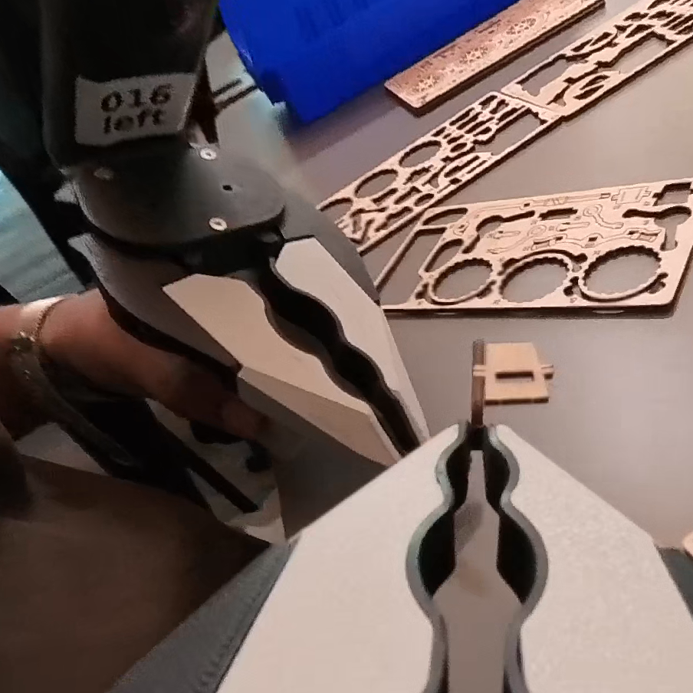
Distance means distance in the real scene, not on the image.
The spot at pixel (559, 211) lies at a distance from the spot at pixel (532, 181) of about 4.6 centimetres.
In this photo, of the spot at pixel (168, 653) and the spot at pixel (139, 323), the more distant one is the spot at pixel (139, 323).
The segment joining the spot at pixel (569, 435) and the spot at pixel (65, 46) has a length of 19.7 centimetres.
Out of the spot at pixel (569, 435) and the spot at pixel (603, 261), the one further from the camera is the spot at pixel (603, 261).
